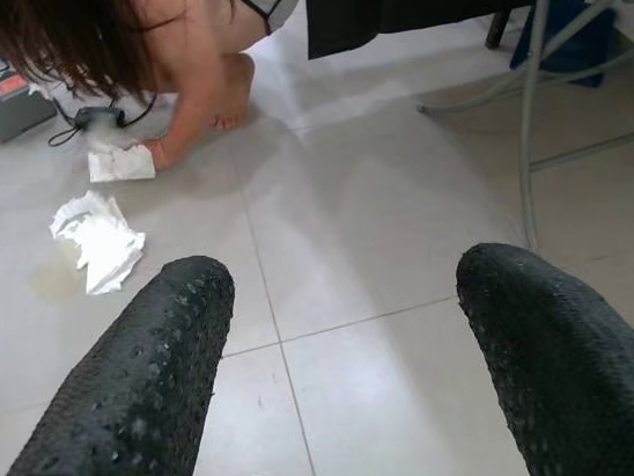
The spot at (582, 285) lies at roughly 0.081 meters from the camera.
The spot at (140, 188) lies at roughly 1.191 meters from the camera.
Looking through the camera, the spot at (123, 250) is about 1.080 meters away.
